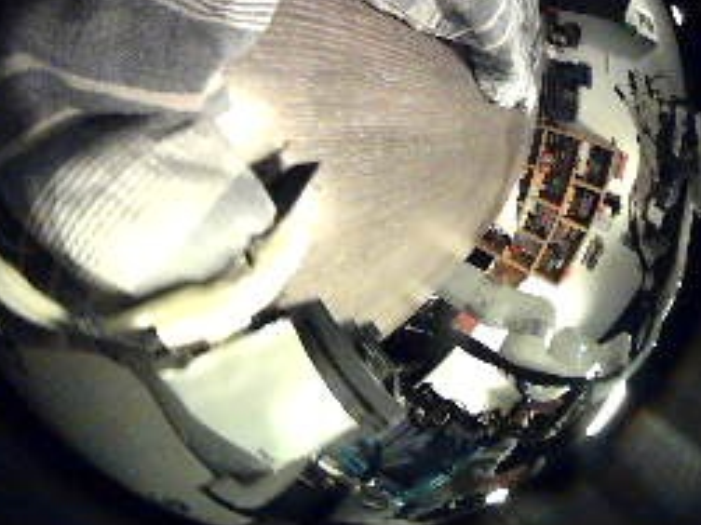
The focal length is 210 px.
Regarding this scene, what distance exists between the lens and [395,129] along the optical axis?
0.232 feet

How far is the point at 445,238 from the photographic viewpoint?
0.617ft

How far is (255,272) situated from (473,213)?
23.7cm

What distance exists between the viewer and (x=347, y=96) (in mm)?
49

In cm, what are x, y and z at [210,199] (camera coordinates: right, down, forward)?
(-3.1, -1.1, 4.0)

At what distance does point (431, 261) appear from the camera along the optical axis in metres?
0.193

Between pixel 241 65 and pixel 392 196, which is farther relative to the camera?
pixel 392 196

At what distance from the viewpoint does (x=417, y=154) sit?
9.0 centimetres

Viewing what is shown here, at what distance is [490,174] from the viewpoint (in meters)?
0.206

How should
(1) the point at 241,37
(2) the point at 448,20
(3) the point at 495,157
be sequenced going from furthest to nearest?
(3) the point at 495,157, (2) the point at 448,20, (1) the point at 241,37

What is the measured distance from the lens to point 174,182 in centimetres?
3.2

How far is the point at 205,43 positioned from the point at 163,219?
0.129ft

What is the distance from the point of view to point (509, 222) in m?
1.388

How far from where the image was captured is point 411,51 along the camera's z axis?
0.052 meters

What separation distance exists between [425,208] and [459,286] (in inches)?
14.47

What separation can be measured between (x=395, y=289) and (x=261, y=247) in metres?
0.127

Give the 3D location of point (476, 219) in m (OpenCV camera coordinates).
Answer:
(0.158, -0.040, 0.249)

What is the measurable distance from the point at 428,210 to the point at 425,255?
5.1 cm

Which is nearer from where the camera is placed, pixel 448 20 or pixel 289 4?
pixel 289 4

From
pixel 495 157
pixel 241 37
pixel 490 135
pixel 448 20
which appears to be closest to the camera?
pixel 241 37

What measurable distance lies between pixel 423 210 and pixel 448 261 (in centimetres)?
13.8

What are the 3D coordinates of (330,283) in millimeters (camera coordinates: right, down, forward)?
(-9, 10, 105)
